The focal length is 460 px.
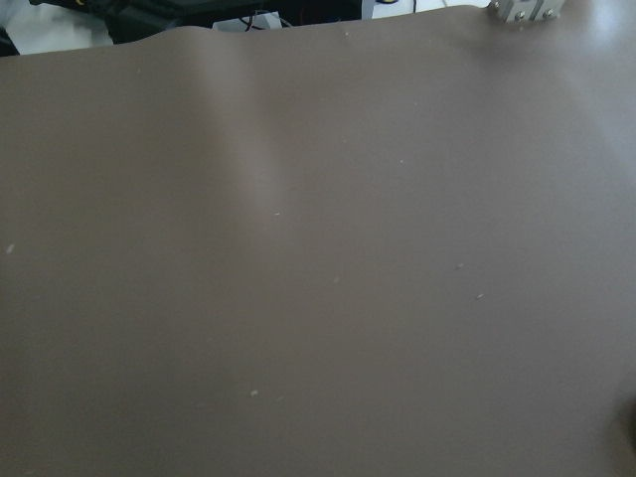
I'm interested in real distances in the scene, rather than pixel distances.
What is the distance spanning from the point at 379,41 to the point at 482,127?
14.6cm

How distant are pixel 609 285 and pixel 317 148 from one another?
0.256m

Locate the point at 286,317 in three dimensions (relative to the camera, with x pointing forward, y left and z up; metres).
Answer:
(0.325, 0.022, -0.054)

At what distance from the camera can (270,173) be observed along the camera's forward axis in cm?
38.7

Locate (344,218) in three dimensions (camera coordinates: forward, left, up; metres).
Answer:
(0.367, -0.021, 0.018)

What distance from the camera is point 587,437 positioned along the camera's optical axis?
0.298 m

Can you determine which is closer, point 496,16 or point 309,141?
point 309,141

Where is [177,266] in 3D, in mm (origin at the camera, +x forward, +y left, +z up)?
(338, 103, -19)

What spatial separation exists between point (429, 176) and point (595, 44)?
0.940 feet

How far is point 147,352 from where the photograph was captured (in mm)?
308

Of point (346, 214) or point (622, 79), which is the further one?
point (622, 79)

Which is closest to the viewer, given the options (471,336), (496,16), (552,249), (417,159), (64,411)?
(64,411)

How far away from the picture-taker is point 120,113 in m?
0.410

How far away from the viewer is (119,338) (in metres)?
0.310

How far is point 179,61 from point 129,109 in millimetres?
74

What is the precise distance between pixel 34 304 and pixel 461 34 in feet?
1.550

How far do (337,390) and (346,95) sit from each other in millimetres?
271

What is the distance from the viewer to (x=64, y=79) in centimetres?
42.4

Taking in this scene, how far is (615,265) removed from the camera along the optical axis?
361 millimetres

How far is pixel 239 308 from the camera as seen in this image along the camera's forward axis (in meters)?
0.326

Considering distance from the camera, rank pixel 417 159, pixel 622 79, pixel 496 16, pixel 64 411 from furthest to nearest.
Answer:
pixel 496 16 > pixel 622 79 > pixel 417 159 > pixel 64 411

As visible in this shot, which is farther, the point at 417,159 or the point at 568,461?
the point at 417,159

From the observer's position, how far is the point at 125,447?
0.281 metres
